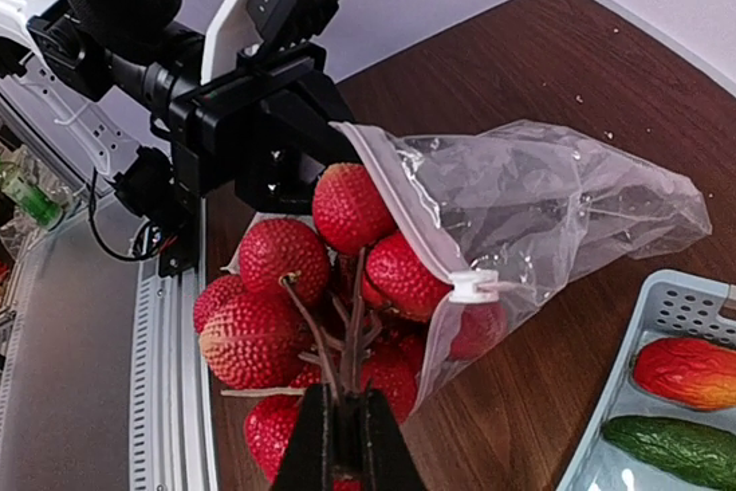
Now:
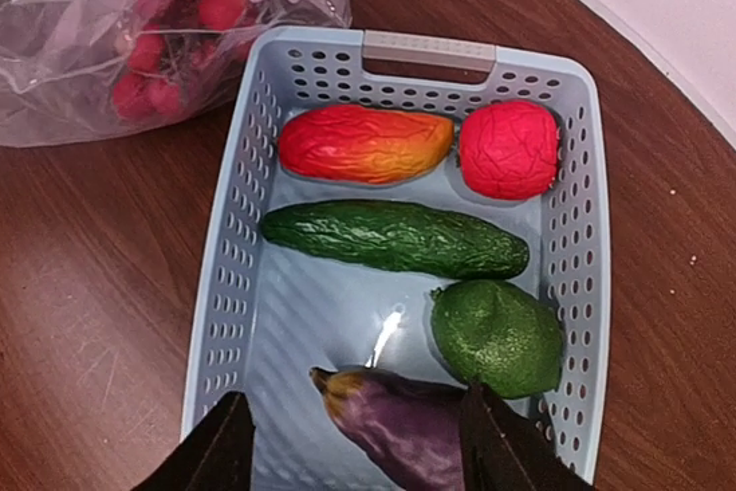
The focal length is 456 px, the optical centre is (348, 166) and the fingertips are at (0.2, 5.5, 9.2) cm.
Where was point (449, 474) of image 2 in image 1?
out of view
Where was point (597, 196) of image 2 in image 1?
out of view
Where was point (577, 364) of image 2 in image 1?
out of view
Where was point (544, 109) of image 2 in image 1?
out of view
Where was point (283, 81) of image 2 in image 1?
[652, 309]
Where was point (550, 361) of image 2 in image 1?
out of view
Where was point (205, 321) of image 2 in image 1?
out of view
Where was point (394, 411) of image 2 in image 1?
out of view
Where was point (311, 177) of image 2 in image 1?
[654, 395]
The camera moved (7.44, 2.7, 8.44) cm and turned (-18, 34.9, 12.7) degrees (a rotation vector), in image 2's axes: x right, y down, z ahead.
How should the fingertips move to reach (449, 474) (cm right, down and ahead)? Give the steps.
Same point in image 1: out of view, so can't triangulate
Estimated depth ≈ 19.0 cm
Right of the camera ≈ 5.1 cm
Down from the camera ≈ 15.6 cm
From the fingertips = (right, down, depth) - fingertips = (5.1, 15.6, 19.0) - (0.2, 5.5, 9.2) = (4.9, 10.1, 9.8) cm
Between the fingers? no
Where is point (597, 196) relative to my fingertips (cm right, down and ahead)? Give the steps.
Same point in image 1: out of view, so can't triangulate
Estimated depth ≈ 22.4 cm
Right of the camera ≈ 13.6 cm
Down from the camera ≈ 1.7 cm
From the fingertips = (right, down, depth) - fingertips = (13.6, 1.7, 22.4) - (0.2, 5.5, 9.2) = (13.4, -3.8, 13.2) cm
Between the fingers? no
